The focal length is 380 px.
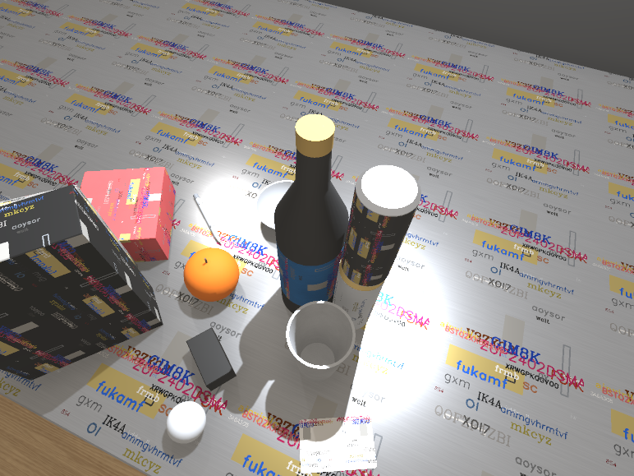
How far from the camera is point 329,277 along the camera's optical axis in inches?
16.97

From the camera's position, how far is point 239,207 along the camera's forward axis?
615mm

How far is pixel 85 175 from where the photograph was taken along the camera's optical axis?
561 millimetres

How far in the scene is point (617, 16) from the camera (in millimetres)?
772

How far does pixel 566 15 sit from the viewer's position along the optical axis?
31.64 inches

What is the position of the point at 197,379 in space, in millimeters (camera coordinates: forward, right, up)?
(471, -149, -176)

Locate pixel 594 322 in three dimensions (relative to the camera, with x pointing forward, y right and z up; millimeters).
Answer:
(530, 387, -118)

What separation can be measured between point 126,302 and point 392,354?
333 mm

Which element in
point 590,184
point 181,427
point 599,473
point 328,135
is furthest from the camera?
point 590,184

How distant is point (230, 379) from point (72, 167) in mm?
469

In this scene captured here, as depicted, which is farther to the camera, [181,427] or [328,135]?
[181,427]

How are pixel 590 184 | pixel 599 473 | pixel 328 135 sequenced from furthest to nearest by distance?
pixel 590 184
pixel 599 473
pixel 328 135

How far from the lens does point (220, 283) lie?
482 mm

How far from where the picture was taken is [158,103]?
0.747 meters

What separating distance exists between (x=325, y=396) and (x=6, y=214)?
380 millimetres

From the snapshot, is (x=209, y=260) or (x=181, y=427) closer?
(x=181, y=427)

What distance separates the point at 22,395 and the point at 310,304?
1.212 feet

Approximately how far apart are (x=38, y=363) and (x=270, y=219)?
0.345m

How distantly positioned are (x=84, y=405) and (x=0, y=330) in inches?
5.63

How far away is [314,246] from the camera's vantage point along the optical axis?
1.184 feet

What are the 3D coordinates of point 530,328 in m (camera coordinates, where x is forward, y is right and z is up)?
(0.522, 0.295, -0.124)

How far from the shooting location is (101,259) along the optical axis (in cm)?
35.2

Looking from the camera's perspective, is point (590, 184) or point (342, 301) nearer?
point (342, 301)
